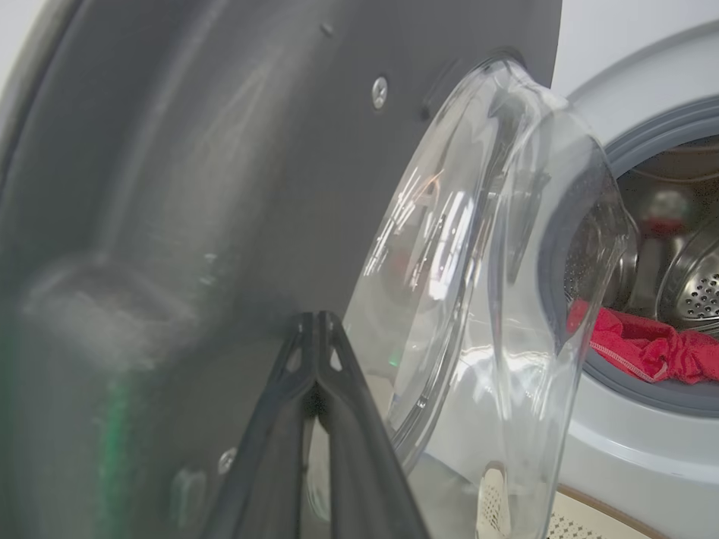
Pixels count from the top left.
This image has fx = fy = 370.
| pixel (x=623, y=89) camera depth | 38.6cm. |
| pixel (x=673, y=192)-pixel (x=601, y=124) closer to camera | Pixel (x=601, y=124). |
| range pixel (x=689, y=234) to pixel (x=673, y=192) | 7.8cm. |
| distant one of pixel (x=689, y=234), pixel (x=572, y=501) | Pixel (x=689, y=234). |
| depth of pixel (x=634, y=505) | 49.3cm. |
